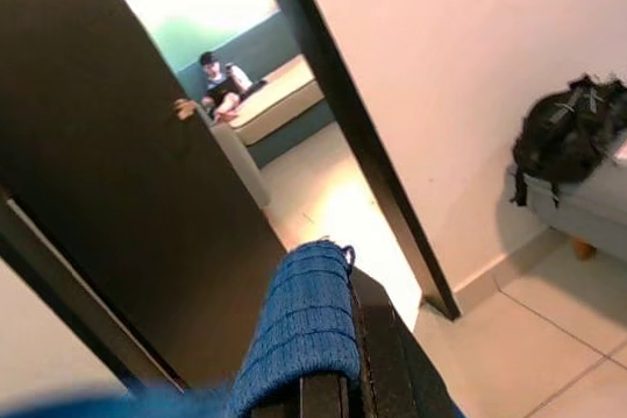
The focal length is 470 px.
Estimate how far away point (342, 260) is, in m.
0.099
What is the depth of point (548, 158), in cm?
96.1
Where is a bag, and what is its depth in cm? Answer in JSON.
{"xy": [570, 128], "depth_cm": 94.7}
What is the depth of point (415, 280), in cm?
144.6
